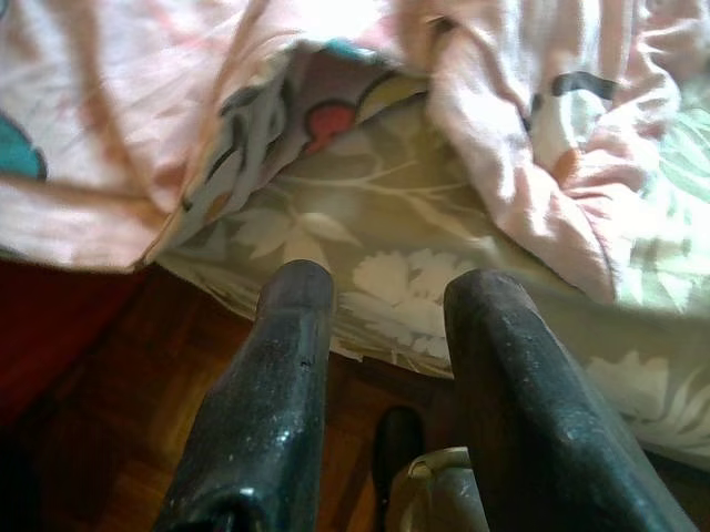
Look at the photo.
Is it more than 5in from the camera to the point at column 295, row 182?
Yep
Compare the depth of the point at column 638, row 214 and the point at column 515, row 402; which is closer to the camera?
point at column 515, row 402
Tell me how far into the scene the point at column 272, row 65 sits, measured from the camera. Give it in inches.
7.2
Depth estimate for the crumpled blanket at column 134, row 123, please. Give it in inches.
9.7
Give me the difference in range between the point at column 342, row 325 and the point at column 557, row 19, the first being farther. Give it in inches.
4.4
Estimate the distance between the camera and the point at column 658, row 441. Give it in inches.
11.9
